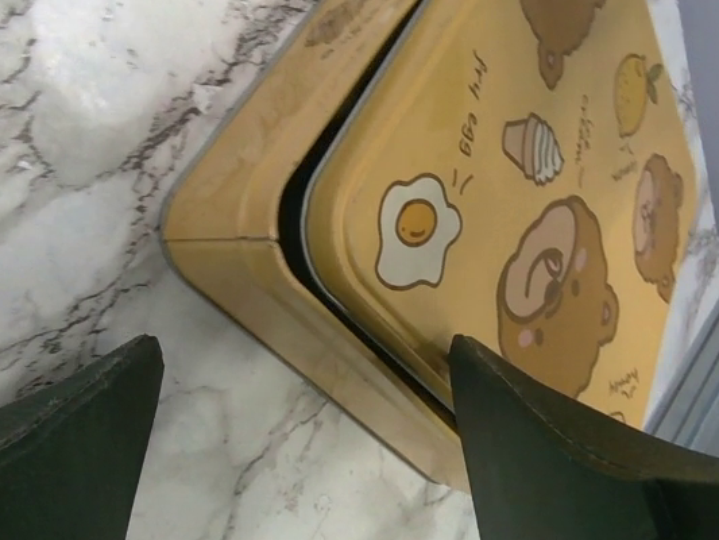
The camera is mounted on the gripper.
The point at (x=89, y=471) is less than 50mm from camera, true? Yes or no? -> No.
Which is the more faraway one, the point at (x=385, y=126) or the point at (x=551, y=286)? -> Comparing the point at (x=385, y=126) with the point at (x=551, y=286), the object at greater depth is the point at (x=551, y=286).
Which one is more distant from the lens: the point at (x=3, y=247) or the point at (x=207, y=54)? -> Of the point at (x=3, y=247) and the point at (x=207, y=54), the one sitting further away is the point at (x=207, y=54).
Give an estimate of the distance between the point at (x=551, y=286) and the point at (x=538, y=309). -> The point at (x=551, y=286) and the point at (x=538, y=309) are 11mm apart.
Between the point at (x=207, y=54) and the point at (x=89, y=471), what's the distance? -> Measured in 3D, the distance from the point at (x=207, y=54) to the point at (x=89, y=471) is 128mm.
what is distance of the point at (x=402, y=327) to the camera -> The point at (x=402, y=327) has a depth from the camera of 142mm.
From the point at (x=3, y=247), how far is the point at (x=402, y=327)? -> The point at (x=3, y=247) and the point at (x=402, y=327) are 102mm apart.
